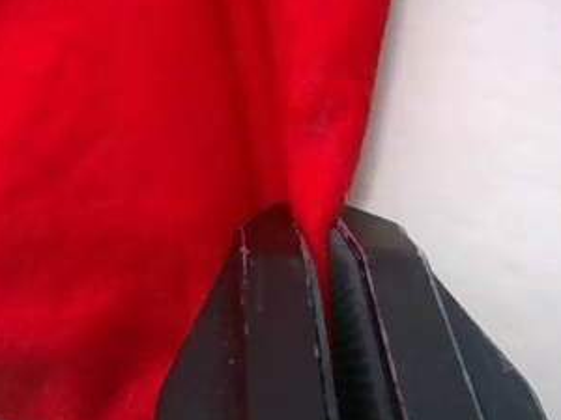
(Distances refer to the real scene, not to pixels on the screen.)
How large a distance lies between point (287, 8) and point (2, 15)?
0.142 ft

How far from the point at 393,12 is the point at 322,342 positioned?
0.069 meters

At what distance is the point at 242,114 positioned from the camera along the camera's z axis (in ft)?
0.329

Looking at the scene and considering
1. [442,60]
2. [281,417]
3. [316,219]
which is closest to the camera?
[281,417]

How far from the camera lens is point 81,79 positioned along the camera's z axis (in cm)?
10.4

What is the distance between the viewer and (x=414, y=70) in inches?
4.63

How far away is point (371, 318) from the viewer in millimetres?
71

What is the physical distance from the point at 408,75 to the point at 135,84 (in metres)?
0.043

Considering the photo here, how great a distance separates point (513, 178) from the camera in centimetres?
11.4

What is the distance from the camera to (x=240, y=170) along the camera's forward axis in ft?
0.322

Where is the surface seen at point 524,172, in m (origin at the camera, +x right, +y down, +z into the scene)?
(0.037, -0.006, 0.114)

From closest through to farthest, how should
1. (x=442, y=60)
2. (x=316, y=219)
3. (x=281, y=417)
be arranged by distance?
(x=281, y=417) → (x=316, y=219) → (x=442, y=60)

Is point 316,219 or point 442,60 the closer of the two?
point 316,219

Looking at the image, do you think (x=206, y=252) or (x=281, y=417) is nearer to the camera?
(x=281, y=417)

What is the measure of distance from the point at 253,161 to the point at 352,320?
0.105 feet

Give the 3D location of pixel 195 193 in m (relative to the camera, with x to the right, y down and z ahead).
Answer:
(-0.011, -0.002, 0.098)

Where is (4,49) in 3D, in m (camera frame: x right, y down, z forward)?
(-0.041, -0.024, 0.105)

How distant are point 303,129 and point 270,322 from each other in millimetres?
33

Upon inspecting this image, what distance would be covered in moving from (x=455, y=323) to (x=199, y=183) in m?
0.041

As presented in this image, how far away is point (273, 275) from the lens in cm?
7.4

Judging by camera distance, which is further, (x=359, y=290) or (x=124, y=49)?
(x=124, y=49)

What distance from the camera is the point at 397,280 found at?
0.243 ft

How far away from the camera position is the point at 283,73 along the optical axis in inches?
3.86
